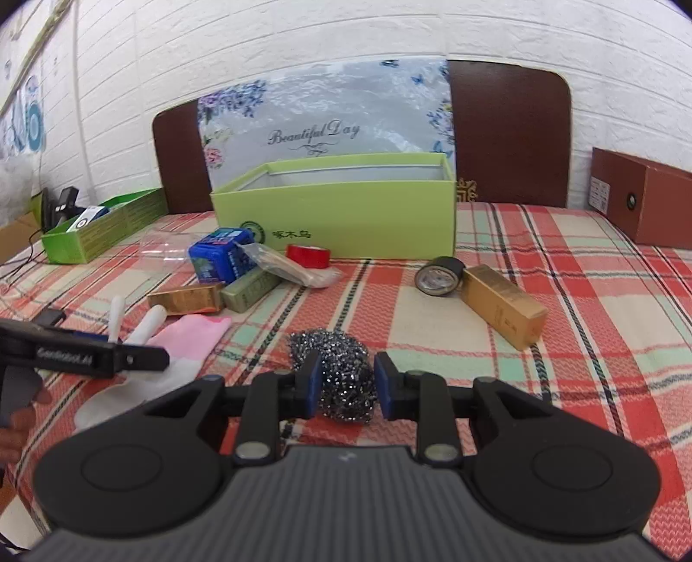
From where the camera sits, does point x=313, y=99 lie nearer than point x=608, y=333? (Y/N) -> N
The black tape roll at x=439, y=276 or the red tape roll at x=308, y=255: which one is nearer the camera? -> It's the black tape roll.
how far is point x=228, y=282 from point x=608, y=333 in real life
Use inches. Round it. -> Around 14 inches.
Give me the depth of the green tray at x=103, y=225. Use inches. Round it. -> 20 inches from the camera.
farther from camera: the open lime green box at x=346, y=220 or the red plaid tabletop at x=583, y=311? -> Probably the open lime green box.
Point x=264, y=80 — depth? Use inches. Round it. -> Close to 19 inches.
